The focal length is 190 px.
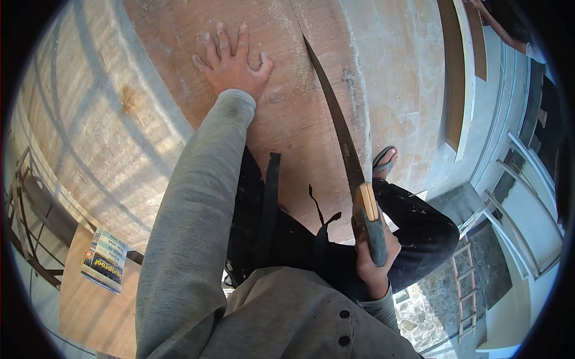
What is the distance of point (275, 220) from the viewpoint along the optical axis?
1.051 feet

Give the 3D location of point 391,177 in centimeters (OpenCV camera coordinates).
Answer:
(49.7, -2.1, 78.5)

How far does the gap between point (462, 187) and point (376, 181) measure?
1.54 metres

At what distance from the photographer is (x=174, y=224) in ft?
0.52

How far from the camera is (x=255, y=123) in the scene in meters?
0.40

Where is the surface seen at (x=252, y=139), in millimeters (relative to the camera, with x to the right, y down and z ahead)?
(-83, -101, 423)

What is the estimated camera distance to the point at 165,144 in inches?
16.09

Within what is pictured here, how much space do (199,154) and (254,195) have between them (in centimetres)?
13.9

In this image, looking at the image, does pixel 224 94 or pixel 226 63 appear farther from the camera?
pixel 224 94

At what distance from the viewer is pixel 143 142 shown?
38.8 centimetres

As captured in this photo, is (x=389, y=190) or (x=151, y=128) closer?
(x=151, y=128)

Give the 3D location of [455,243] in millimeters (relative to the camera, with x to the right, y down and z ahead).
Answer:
(416, 153, 292)

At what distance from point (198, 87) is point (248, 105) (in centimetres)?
12.7

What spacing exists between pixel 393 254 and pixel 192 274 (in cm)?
28.4

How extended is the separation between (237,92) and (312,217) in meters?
0.52

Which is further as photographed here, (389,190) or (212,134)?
(389,190)

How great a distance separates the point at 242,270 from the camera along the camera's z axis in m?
0.35

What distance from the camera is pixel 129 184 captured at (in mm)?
476

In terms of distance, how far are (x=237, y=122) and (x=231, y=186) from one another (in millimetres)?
109

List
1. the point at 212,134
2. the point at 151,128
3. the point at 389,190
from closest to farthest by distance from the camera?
the point at 212,134
the point at 151,128
the point at 389,190

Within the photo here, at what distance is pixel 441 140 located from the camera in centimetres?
81.7

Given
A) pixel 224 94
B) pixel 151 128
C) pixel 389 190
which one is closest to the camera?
pixel 224 94

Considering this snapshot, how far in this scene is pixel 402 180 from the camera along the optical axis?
0.82 meters
